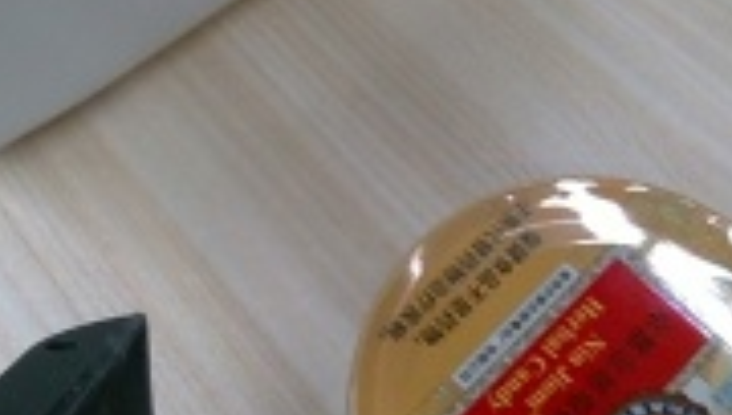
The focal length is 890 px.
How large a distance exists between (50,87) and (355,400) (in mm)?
81

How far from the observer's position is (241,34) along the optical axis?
18.1cm

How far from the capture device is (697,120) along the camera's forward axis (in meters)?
0.17

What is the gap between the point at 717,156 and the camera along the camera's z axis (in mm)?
164

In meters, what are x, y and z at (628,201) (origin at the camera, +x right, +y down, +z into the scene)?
(0.040, -0.001, 0.135)

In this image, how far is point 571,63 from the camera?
174 millimetres

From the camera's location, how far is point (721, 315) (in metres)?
0.13

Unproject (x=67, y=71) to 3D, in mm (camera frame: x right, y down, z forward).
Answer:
(-52, -23, 159)

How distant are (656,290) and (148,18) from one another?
100mm

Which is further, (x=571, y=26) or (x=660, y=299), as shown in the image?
(x=571, y=26)

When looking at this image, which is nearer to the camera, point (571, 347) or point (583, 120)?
point (571, 347)

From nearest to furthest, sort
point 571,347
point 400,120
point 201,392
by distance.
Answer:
point 571,347 → point 201,392 → point 400,120

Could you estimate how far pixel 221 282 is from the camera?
15.9cm

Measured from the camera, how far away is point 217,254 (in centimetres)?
16.1

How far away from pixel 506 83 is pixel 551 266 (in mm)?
53

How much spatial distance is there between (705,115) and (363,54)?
0.07 meters

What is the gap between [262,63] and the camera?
0.584 ft

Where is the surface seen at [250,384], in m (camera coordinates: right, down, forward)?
(-0.020, 0.030, 0.150)

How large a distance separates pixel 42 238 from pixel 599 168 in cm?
10.4

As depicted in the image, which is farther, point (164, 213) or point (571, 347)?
point (164, 213)

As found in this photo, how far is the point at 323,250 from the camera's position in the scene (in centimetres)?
16.0

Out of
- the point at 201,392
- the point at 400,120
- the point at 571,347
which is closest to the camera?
the point at 571,347
